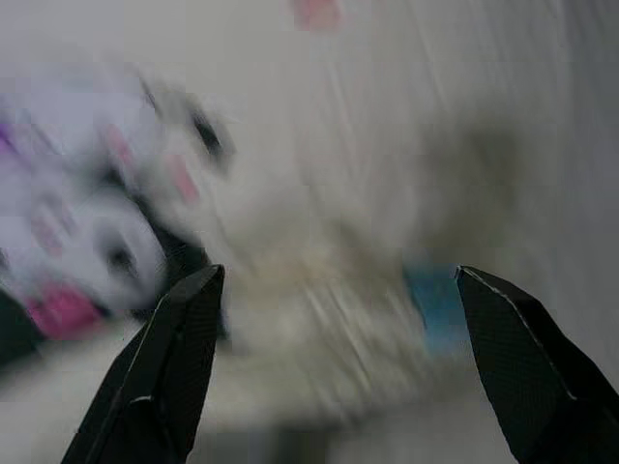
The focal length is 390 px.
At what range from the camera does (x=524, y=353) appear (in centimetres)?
7.8

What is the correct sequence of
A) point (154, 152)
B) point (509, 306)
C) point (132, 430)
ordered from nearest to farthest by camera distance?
point (132, 430) → point (509, 306) → point (154, 152)

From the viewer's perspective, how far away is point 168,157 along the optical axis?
0.632ft

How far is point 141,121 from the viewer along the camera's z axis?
19.3 centimetres

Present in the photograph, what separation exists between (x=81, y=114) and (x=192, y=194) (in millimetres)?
71

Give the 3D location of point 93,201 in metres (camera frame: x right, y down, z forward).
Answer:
(-0.108, -0.011, 0.194)

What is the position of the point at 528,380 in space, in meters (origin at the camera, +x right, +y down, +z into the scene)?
(0.043, 0.031, 0.076)

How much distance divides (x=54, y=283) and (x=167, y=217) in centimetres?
7.2

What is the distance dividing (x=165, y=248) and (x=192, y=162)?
0.048m

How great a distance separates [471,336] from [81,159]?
0.638 ft

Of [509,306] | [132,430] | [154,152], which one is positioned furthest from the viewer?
[154,152]

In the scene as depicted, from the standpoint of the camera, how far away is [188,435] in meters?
0.076

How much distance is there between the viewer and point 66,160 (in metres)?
0.197

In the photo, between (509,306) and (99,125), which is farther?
(99,125)

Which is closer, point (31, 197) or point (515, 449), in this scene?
point (515, 449)

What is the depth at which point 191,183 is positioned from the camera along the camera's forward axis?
0.194 m

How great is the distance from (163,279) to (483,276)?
164 mm

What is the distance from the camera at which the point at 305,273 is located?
0.211 metres

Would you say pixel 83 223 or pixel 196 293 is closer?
pixel 196 293

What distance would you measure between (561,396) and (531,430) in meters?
0.013

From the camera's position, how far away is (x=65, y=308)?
212mm

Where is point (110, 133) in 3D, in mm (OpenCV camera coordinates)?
(-100, -45, 195)

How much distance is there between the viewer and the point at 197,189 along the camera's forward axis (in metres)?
0.194
